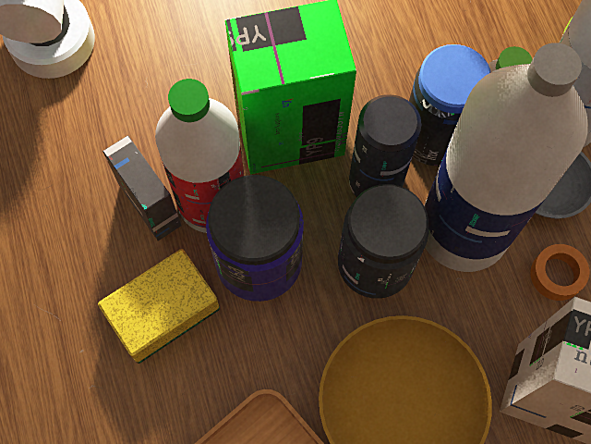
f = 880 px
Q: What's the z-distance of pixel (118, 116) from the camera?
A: 88.4 centimetres.
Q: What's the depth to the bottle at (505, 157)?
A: Maybe 60.6 centimetres.
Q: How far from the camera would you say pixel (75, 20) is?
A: About 88.0 centimetres.
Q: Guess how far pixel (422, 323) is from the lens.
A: I'd say 77.0 centimetres.
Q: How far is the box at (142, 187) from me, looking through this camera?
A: About 76.7 centimetres.
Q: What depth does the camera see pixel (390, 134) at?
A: That's 73.1 centimetres.
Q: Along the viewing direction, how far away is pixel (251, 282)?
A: 75.4 centimetres from the camera.
